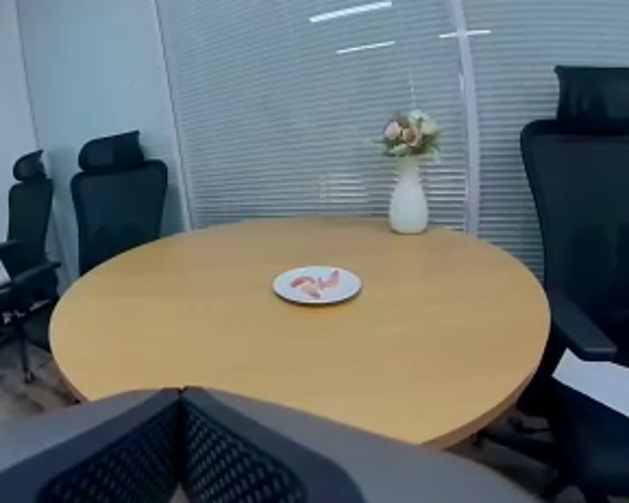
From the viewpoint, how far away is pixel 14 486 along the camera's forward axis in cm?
3.3

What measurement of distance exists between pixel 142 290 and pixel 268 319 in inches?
10.86

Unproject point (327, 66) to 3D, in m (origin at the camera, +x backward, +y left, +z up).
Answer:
(-1.013, -0.073, 0.589)

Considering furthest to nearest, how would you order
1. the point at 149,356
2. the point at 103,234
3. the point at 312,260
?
1. the point at 103,234
2. the point at 312,260
3. the point at 149,356

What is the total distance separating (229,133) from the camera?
1.162 m

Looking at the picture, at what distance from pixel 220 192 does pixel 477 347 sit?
3.481ft

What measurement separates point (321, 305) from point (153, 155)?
3.635ft

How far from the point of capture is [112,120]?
124.4 centimetres

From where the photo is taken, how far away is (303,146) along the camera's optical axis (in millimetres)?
1120

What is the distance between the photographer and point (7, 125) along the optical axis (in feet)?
4.244

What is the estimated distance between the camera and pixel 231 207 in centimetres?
126.1

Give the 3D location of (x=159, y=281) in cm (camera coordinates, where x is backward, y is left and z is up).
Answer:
(-62.5, 31.1, -6.8)

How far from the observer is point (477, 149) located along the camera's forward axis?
989 millimetres

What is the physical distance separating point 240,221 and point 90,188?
722 millimetres

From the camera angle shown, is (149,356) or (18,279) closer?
(149,356)

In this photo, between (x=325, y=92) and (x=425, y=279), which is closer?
(x=425, y=279)

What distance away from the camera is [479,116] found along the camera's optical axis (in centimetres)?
95.9

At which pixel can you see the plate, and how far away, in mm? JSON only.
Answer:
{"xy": [321, 286], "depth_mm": 595}
